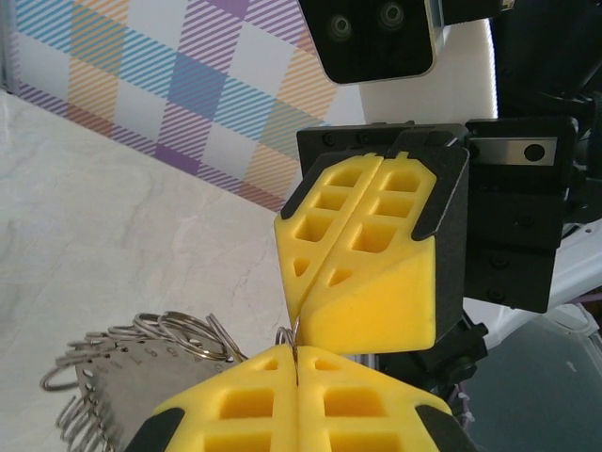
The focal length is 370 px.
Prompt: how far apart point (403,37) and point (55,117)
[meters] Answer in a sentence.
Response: The segment joining point (403,37) and point (55,117) has a length of 0.664 m.

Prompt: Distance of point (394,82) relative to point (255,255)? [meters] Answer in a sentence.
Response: Taking depth into account, point (255,255) and point (394,82) are 0.442 m apart.

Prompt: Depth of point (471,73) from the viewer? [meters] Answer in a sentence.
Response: The photo places point (471,73) at a depth of 0.129 m.

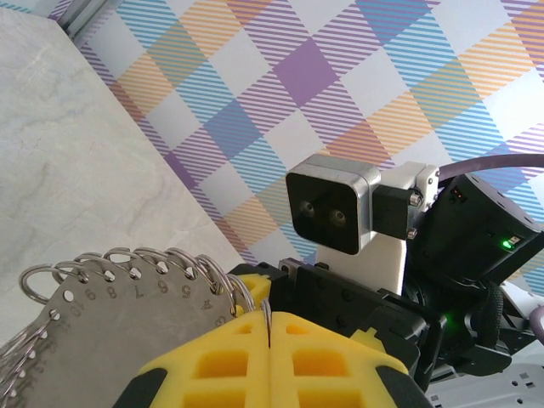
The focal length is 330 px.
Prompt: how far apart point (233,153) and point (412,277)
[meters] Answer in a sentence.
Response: The segment joining point (233,153) and point (412,277) has a length of 0.509 m.

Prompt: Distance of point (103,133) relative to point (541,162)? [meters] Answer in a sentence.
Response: Taking depth into account, point (541,162) and point (103,133) are 0.531 m apart.

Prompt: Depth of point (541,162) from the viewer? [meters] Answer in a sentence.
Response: The photo places point (541,162) at a depth of 0.181 m.

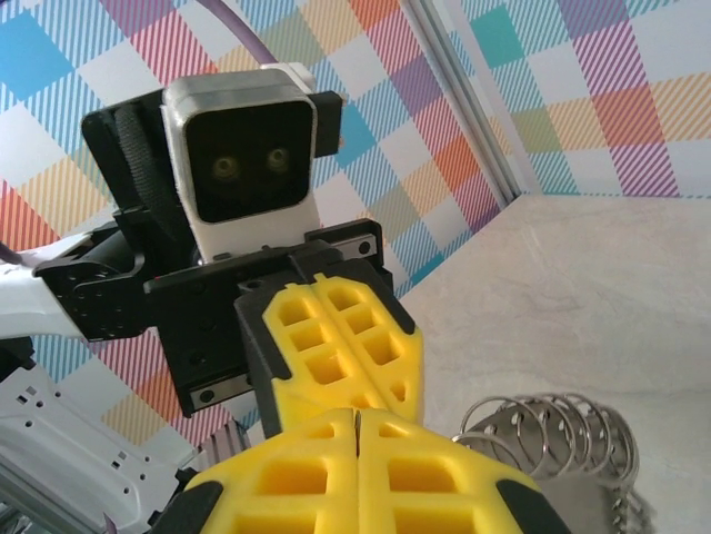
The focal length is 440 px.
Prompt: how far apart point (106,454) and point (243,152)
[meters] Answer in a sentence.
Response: The segment joining point (106,454) and point (243,152) has a length of 0.404 m.

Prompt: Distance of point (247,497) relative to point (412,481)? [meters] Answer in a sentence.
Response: Taking depth into account, point (412,481) and point (247,497) are 0.028 m apart.

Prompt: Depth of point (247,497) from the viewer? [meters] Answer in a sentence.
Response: The photo places point (247,497) at a depth of 0.060 m.

